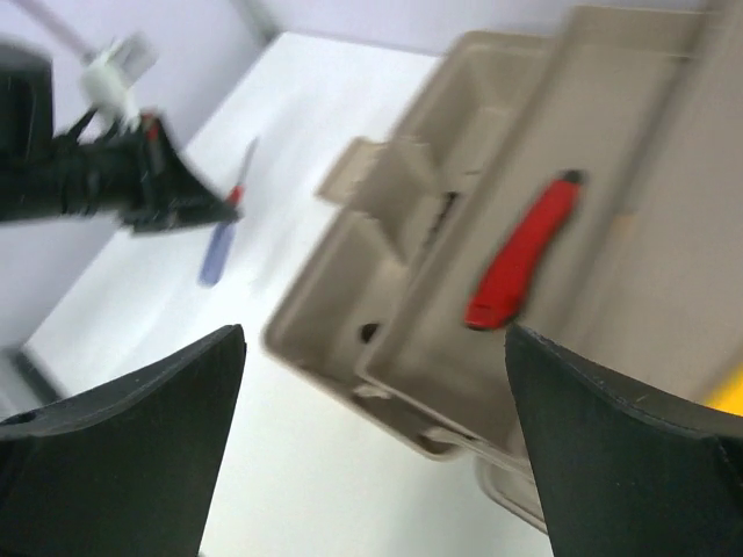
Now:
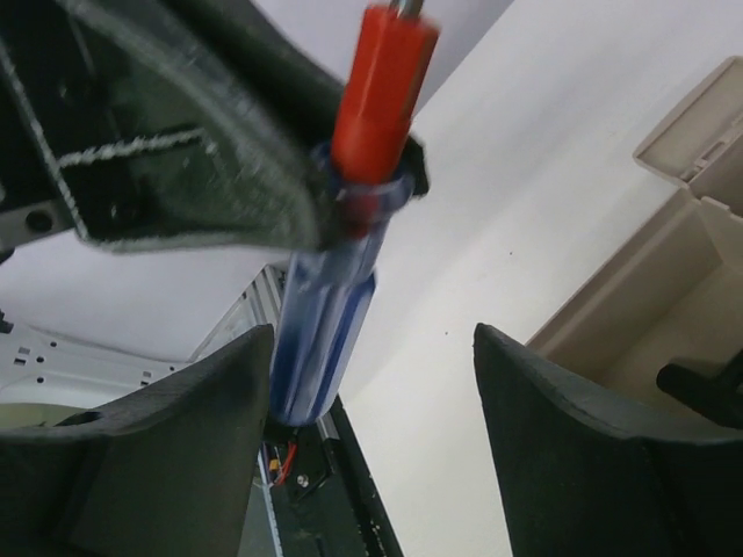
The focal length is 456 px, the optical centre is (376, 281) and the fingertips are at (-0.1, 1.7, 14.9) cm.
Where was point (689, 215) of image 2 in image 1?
[350, 228]
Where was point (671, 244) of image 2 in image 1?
[345, 246]
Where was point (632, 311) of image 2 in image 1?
[336, 294]
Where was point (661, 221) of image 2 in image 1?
[333, 233]
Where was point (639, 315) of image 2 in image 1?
[341, 297]
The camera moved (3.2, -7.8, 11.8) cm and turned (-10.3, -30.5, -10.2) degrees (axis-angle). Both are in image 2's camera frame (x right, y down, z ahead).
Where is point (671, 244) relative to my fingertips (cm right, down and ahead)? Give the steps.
In image 1: (345, 246)
Lens distortion: small
Corrected for the turn = (345, 246) rotated by (10.3, 30.5, 10.2) degrees = (624, 169)
Parallax in y = 169 − 244 = -75 px
Pixels from centre = 169 − 281 = -112 px
Depth = (focal length × move down − pixels from centre × move ahead) / parallax = (456 × (-7.8) − (-112) × 11.8) / (-75) = (-3556.8 − (-1321.6)) / (-75) = -2235.2 / (-75) = 29.8 cm
Right of the camera ≈ 19.5 cm
Down from the camera ≈ -2.5 cm
From the fingertips = (right, down, depth) − fingertips = (19.5, -2.5, 29.8) − (-0.1, 1.7, 14.9) = (19.6, -4.2, 14.9) cm
Would closing now pinch that exact spot? no
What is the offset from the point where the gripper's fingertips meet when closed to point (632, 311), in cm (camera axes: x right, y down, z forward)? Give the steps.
In image 1: (336, 294)
Lens distortion: small
Corrected for the turn = (336, 294) rotated by (10.3, 30.5, 10.2) degrees = (600, 223)
Parallax in y = 223 − 311 = -88 px
Pixels from centre = 223 − 281 = -58 px
Depth = (focal length × move down − pixels from centre × move ahead) / parallax = (456 × (-7.8) − (-58) × 11.8) / (-88) = (-3556.8 − (-684.4)) / (-88) = -2872.4 / (-88) = 32.6 cm
Right of the camera = (x − centre x) × depth / focal length = (632 − 376) × 32.6 / 456 = 18.3 cm
Down from the camera = (y − centre y) × depth / focal length = (311 − 281) × 32.6 / 456 = 2.1 cm
From the fingertips = (right, down, depth) − fingertips = (18.3, 2.1, 32.6) − (-0.1, 1.7, 14.9) = (18.4, 0.4, 17.7) cm
Would closing now pinch that exact spot? no
